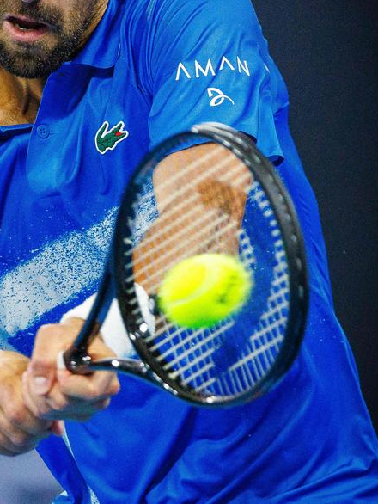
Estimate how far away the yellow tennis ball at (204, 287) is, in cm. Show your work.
Opposite edges: (156, 292), (251, 292)
Actual size ≈ 8.4 cm
Size in pixels = 251 - 156 = 95 px
Focal length ≈ 7270 px
Distance from the camera = focal length · actual size / size in pixels = 7270 · 8.4 / 95 = 642.8 cm
